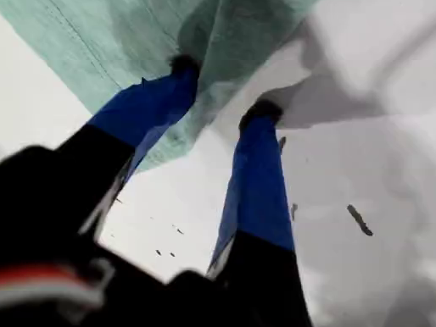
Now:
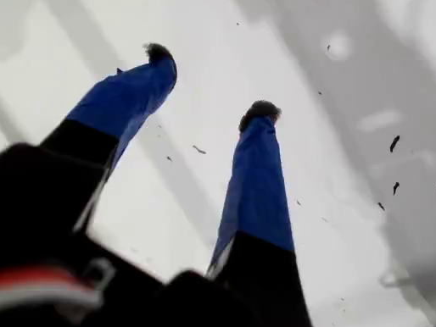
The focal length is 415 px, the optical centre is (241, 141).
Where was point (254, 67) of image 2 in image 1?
[48, 52]
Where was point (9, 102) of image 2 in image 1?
out of view
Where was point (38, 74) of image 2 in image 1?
out of view
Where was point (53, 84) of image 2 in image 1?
out of view
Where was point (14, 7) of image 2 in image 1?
out of view
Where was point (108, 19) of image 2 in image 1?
out of view
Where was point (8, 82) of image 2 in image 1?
out of view
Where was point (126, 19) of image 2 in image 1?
out of view
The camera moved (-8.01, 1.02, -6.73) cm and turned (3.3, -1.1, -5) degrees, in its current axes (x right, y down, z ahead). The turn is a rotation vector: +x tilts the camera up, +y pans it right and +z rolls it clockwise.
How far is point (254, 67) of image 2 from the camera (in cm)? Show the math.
In image 1: (48, 52)
Lens distortion: small
Corrected for the turn = (48, 52) rotated by (-3.3, 1.1, 5) degrees = (67, 62)
Parallax in x = 67 − 254 = -187 px
Pixels from centre = 67 − 241 = -174 px
Depth = (focal length × move right − pixels from centre × move ahead) ÷ parallax = (415 × (-8.01) − (-174) × (-6.73)) ÷ (-187) = (-3324.15 − 1171.02) ÷ (-187) = -4495.17 ÷ (-187) = 24.0 cm
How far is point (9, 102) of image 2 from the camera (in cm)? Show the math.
In image 1: out of view, so can't triangulate
Depth by eye ≈ 35.7 cm
